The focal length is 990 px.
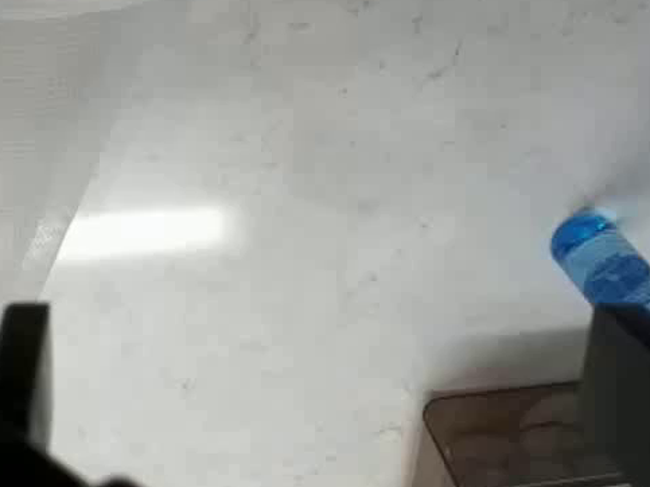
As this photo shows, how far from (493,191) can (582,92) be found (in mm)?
58

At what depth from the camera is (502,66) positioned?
0.446 metres

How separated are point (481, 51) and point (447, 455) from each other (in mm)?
206

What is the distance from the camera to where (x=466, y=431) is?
53.9cm

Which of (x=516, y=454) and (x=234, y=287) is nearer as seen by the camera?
(x=234, y=287)

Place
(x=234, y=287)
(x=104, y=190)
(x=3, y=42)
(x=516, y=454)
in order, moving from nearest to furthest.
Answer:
(x=3, y=42), (x=104, y=190), (x=234, y=287), (x=516, y=454)

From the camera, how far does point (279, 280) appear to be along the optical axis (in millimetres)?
479

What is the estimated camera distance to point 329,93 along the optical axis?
16.81 inches

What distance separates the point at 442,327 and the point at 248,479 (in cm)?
13.8

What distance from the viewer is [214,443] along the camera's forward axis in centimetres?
53.3

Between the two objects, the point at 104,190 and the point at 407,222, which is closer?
the point at 104,190

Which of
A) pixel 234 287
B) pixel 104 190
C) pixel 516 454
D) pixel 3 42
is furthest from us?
pixel 516 454

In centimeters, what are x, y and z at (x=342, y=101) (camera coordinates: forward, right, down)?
(43.1, 0.6, -6.1)

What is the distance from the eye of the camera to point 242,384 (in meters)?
0.513

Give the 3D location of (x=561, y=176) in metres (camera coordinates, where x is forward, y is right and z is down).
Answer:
(0.494, 0.108, -0.031)

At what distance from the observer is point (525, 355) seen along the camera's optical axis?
0.560 metres

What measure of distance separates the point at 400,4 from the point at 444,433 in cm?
23.2

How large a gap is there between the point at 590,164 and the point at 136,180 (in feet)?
0.704

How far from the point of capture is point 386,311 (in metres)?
0.510

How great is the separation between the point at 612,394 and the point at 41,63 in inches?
11.04

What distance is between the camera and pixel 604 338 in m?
0.166

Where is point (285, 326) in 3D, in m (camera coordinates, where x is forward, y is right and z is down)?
(0.497, -0.020, 0.041)

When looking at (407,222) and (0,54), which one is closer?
(0,54)
